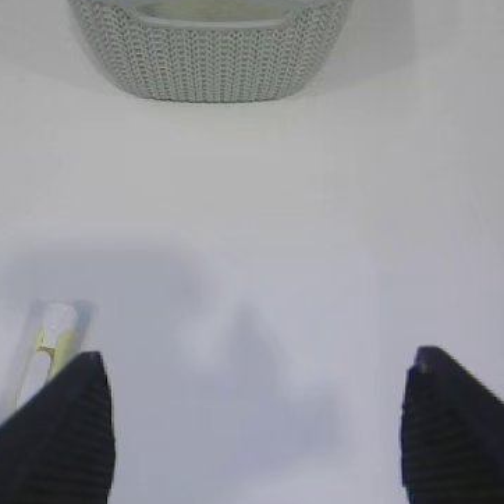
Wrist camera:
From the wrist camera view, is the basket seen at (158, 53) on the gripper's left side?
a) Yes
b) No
a
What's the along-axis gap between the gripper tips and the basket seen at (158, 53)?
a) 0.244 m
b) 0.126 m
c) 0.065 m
a
